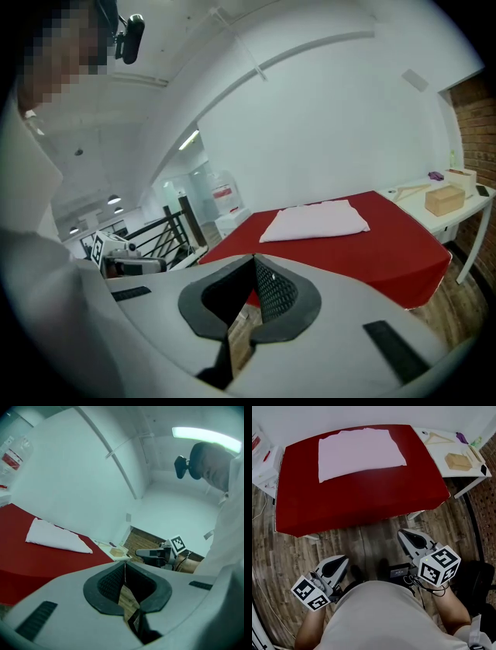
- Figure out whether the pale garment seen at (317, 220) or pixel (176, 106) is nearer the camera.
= pale garment seen at (317, 220)
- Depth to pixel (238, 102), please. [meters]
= 1.009
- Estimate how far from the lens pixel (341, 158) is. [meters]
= 0.762
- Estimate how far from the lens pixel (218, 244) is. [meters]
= 0.828
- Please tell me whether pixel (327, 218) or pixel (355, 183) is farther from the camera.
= pixel (355, 183)
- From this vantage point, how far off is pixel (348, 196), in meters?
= 0.806
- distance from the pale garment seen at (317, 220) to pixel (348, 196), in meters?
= 0.452
